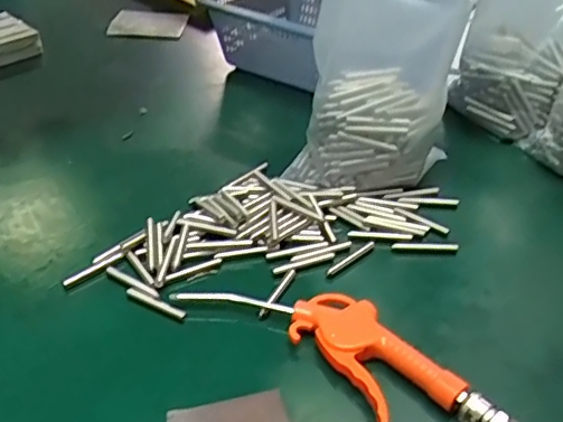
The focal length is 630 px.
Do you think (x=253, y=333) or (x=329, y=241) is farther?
(x=329, y=241)

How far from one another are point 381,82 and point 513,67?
17.4 cm

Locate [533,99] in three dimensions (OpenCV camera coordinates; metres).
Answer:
(0.276, -0.122, 0.705)

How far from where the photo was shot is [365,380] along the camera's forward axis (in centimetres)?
43.6

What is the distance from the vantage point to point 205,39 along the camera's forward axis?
0.981m

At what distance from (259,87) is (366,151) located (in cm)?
31.1

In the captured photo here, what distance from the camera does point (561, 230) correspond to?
2.314 ft

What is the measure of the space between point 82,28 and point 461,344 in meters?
0.805

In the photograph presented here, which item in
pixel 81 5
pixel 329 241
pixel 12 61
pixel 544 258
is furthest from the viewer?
pixel 81 5

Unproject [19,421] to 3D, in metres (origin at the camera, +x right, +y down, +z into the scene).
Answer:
(-0.213, 0.171, 0.503)

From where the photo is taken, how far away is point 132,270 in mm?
550

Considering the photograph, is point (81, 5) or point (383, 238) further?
point (81, 5)

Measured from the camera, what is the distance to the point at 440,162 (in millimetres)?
720

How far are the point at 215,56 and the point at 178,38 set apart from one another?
0.342ft

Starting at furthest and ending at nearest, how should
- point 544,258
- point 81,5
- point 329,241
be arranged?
point 81,5
point 544,258
point 329,241

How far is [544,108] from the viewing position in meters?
0.707

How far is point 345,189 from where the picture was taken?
609 millimetres

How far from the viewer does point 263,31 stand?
32.76 inches

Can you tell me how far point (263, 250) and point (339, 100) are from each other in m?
0.165

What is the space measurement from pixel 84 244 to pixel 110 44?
503mm

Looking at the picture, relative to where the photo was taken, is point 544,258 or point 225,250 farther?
point 544,258

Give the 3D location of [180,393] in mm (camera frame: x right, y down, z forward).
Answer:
(-82, 149, 509)

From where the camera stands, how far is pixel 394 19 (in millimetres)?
591
